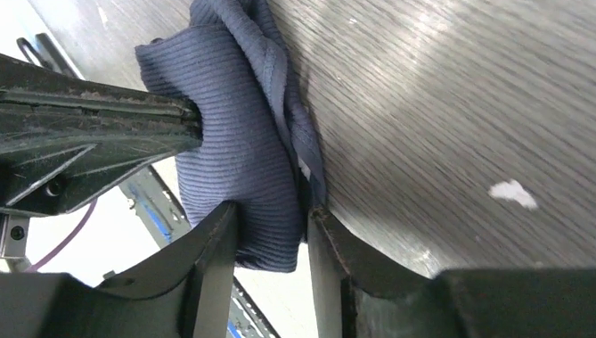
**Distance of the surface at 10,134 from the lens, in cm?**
The distance from the camera to the surface at 10,134 is 11.1 cm.

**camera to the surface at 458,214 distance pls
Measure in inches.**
Along the camera's viewing axis, the surface at 458,214 is 4.4 in out.

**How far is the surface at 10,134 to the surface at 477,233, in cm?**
A string stretched from the surface at 10,134 to the surface at 477,233 would measure 14.0 cm.

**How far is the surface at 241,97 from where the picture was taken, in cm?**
The surface at 241,97 appears at a camera distance of 13.0 cm.

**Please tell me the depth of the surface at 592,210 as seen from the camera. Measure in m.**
Seen from the camera, the surface at 592,210 lies at a depth of 0.086 m.

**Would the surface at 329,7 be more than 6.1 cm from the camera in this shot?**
Yep

